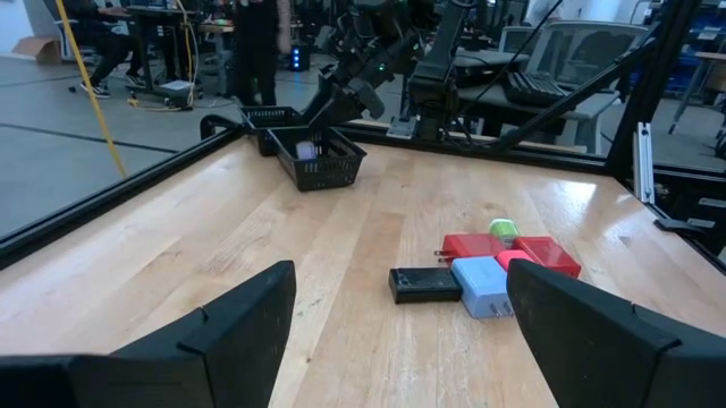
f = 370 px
(1) How far from the camera would you say pixel (618, 325) is (cm)? Roughly is fine.
Solution: 7 cm.
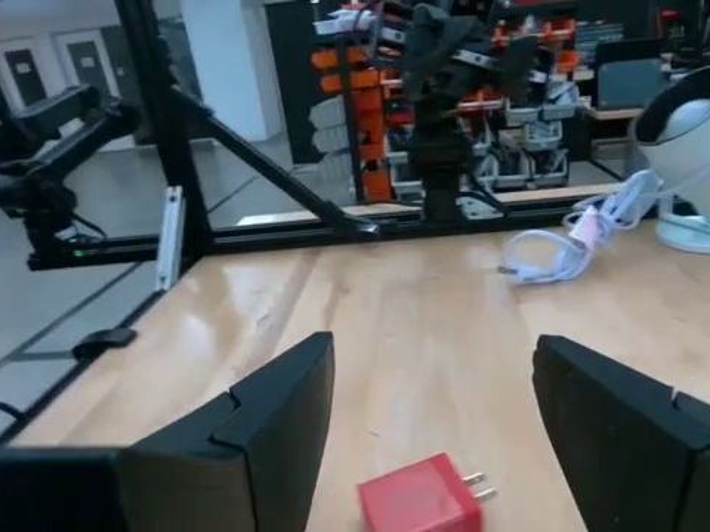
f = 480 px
(2) How far from the camera would you say pixel (48, 201) is (cm)? Roughly is fine.
Solution: 70 cm.
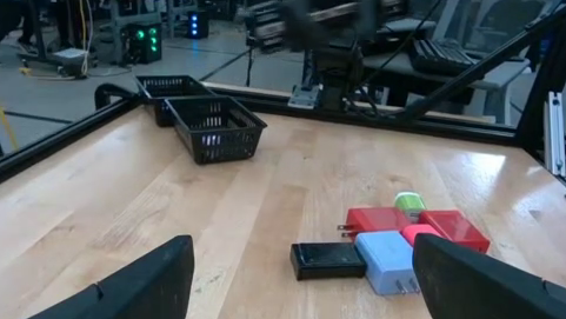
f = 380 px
(3) How far from the camera would you say pixel (112, 221) is (cm)? Roughly is fine.
Solution: 38 cm.
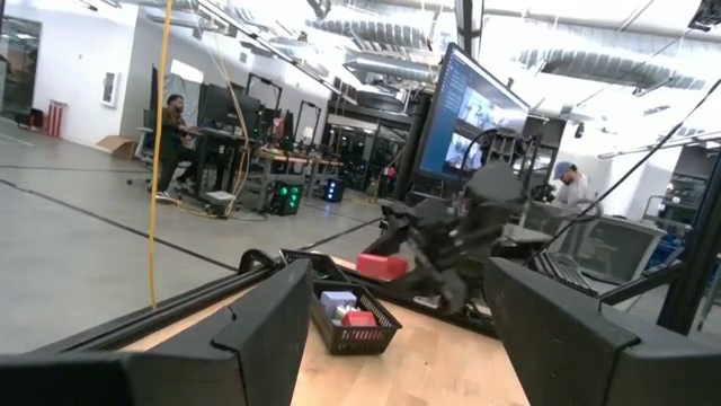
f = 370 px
(4) How far from the camera would you say pixel (501, 292) is (cm)? Roughly is fine.
Solution: 9 cm.
